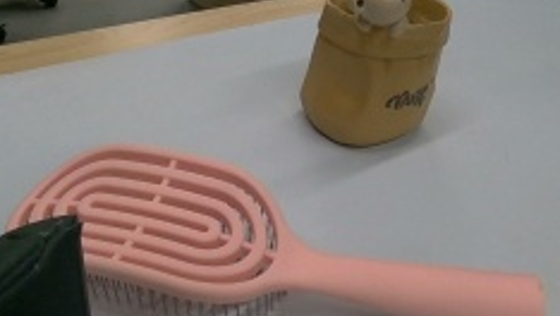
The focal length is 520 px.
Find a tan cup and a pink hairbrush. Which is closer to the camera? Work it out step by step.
Tan cup: pixel (372, 70), depth ≈ 29.4 cm
Pink hairbrush: pixel (187, 240), depth ≈ 21.0 cm
Compare the depths: 21.0 < 29.4
Closer: pink hairbrush
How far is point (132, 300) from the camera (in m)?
0.22
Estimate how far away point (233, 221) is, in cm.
22.0
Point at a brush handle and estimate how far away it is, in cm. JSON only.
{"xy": [484, 302], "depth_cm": 20.0}
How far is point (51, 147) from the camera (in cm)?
30.0
